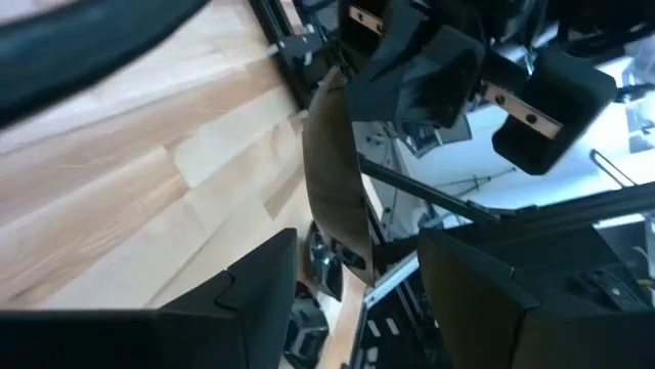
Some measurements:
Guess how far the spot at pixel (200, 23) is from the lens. 37.2 cm.
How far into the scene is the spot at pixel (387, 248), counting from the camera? 63.8 cm.
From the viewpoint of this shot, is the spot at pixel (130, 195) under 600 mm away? Yes.
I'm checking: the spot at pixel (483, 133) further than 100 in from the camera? Yes.
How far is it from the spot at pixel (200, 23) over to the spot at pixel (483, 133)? 384.1 cm.
